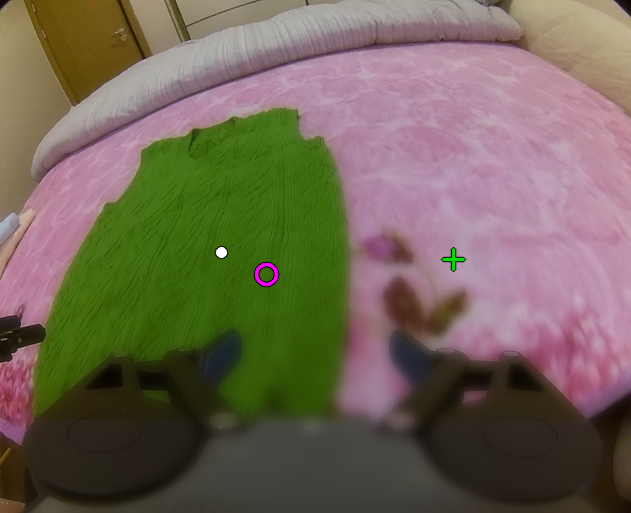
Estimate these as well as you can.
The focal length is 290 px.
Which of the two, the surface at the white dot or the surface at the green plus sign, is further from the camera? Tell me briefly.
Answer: The surface at the white dot is further.
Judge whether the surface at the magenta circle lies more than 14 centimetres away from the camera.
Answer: Yes
